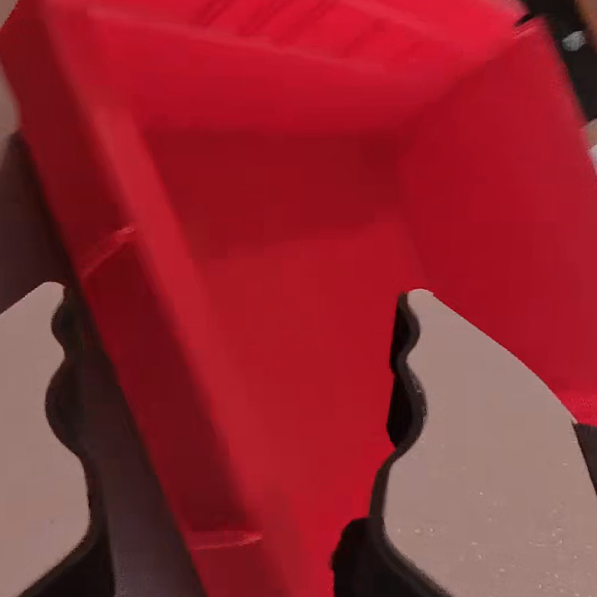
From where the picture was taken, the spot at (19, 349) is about 9.9 cm away.
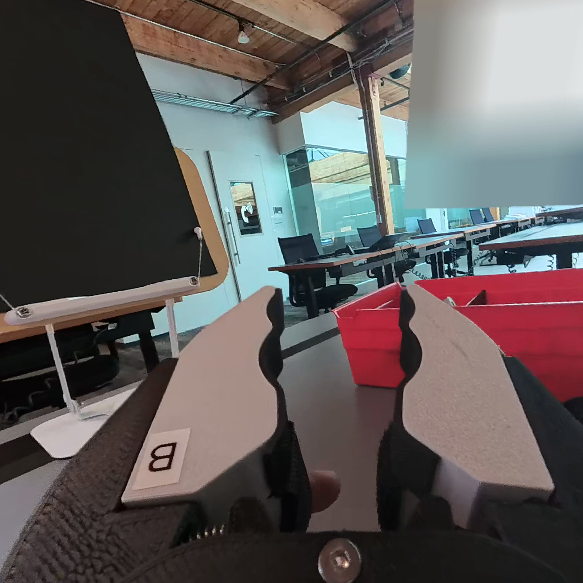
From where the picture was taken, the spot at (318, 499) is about 23.1 cm away.
